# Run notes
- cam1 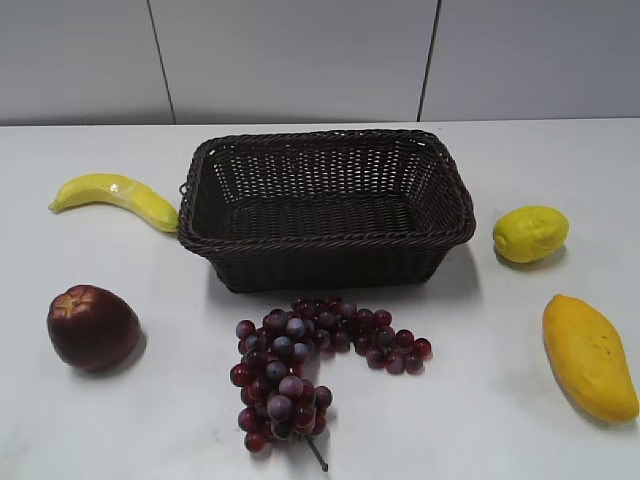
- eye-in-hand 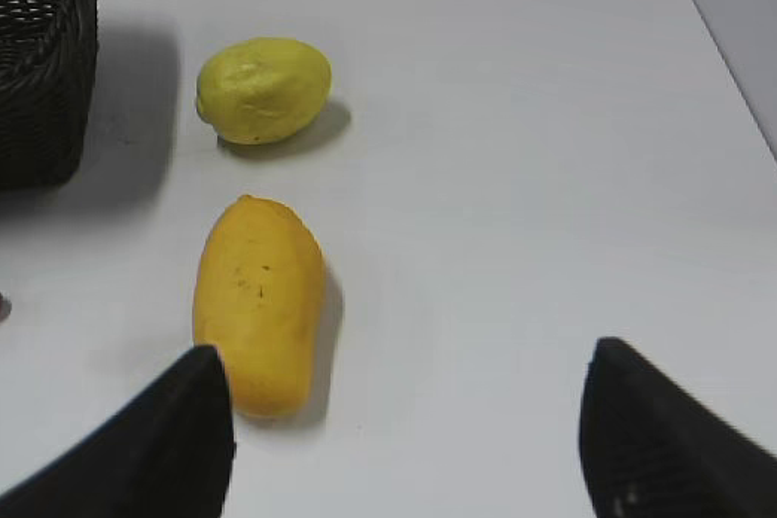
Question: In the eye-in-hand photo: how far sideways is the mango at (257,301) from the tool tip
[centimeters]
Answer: 6.7 cm left.

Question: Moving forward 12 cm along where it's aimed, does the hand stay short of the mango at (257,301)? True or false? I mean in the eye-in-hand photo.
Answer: True.

